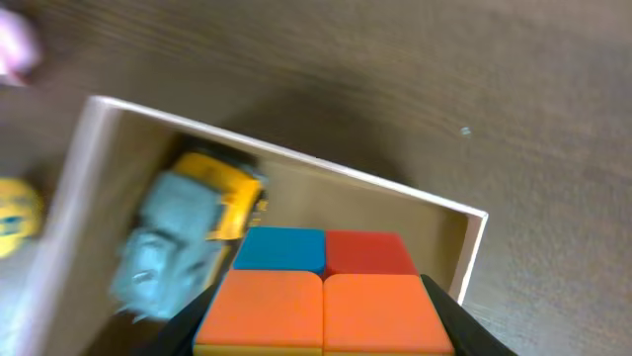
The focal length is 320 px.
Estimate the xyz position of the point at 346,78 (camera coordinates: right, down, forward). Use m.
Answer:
(0.025, -0.076, 0.247)

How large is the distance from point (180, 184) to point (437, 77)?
19.7cm

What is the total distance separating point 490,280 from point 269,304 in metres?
0.214

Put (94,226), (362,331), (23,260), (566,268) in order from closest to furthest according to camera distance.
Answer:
(362,331) → (94,226) → (566,268) → (23,260)

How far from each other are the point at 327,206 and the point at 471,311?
0.128m

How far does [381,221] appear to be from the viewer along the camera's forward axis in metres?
0.236

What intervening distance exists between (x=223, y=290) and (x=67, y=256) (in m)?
0.133

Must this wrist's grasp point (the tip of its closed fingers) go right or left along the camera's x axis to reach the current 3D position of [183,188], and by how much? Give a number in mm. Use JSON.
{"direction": "left", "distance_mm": 73}

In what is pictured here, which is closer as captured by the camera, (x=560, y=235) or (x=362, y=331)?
(x=362, y=331)

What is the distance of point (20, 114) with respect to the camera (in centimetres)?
26.8

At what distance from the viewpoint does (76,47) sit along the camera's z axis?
26.8 centimetres

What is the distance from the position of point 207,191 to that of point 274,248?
0.339 ft

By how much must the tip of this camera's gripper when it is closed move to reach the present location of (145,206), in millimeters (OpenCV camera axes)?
(-95, -18, 87)

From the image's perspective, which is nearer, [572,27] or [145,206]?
[145,206]

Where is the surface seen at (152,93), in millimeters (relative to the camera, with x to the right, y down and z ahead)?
(-131, -68, 260)

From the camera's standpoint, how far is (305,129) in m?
0.247

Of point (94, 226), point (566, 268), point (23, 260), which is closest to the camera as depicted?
point (94, 226)

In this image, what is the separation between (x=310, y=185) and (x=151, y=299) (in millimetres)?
125

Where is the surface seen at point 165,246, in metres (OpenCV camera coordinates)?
(-0.081, 0.038, 0.175)

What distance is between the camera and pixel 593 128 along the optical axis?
0.230 meters

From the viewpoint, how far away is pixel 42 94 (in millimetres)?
267

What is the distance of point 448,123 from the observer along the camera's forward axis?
23.8cm

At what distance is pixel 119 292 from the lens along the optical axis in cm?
17.7

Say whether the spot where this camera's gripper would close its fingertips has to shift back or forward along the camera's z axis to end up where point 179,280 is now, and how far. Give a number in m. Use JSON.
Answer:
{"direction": "forward", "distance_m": 0.084}

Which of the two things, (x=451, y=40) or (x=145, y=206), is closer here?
(x=145, y=206)

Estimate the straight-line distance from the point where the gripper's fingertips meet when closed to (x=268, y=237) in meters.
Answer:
0.021

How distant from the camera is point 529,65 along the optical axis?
237 millimetres
